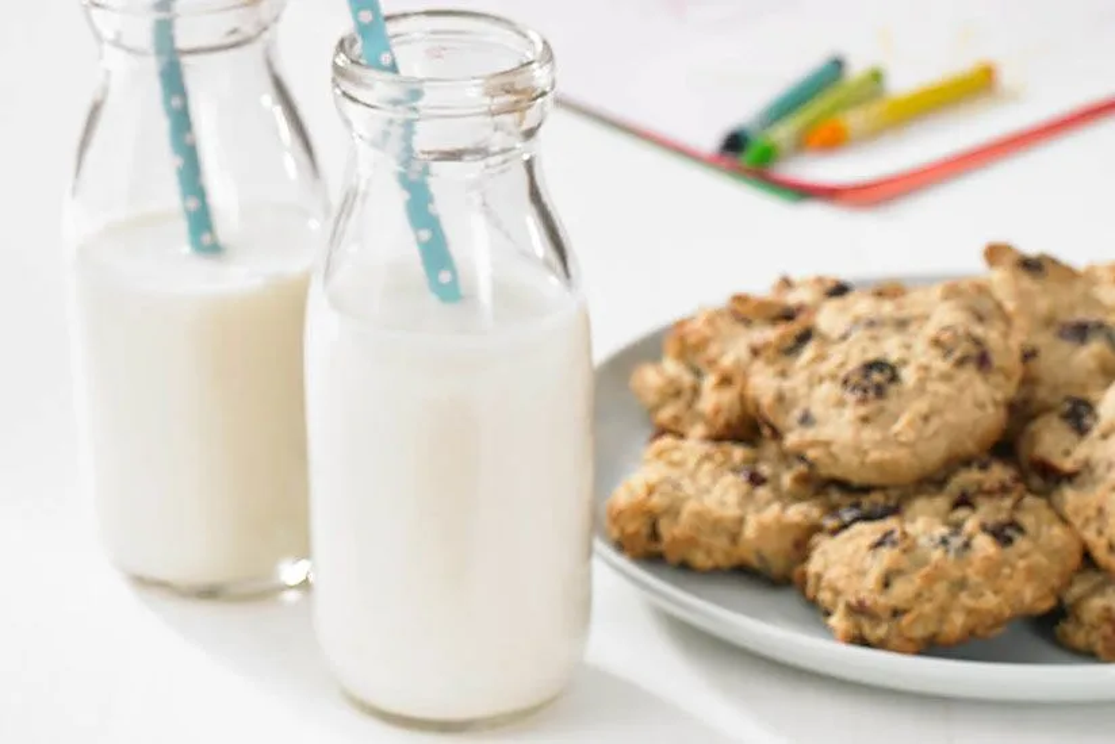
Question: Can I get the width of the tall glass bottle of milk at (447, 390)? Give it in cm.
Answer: 5.6 cm

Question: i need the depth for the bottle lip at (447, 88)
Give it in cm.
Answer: 63.3 cm

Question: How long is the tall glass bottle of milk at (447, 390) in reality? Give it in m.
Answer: 0.144 m

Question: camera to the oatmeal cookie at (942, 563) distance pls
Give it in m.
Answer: 0.674 m

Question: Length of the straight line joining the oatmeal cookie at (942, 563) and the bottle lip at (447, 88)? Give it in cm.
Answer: 14.4 cm

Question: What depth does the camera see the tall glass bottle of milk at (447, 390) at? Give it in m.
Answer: 0.648 m

